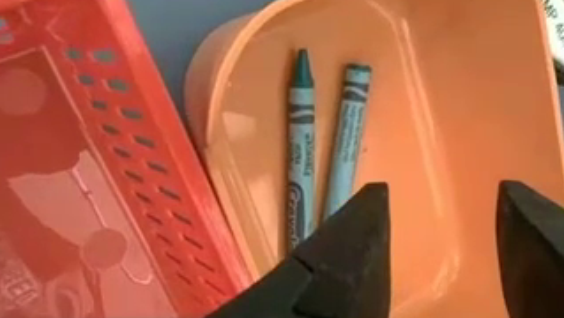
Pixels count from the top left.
Which one's nearer, the spot at pixel (373, 46) or the spot at pixel (53, 163)? the spot at pixel (53, 163)
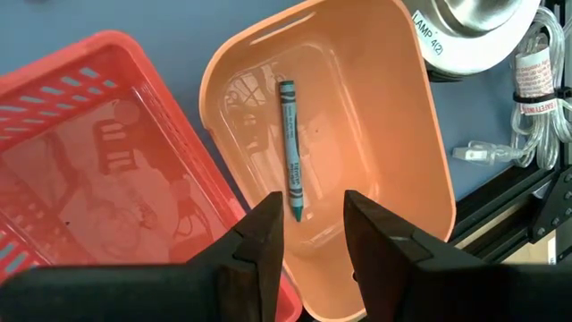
Which one's nearer, the spot at pixel (522, 19) or the spot at pixel (189, 22)? the spot at pixel (189, 22)
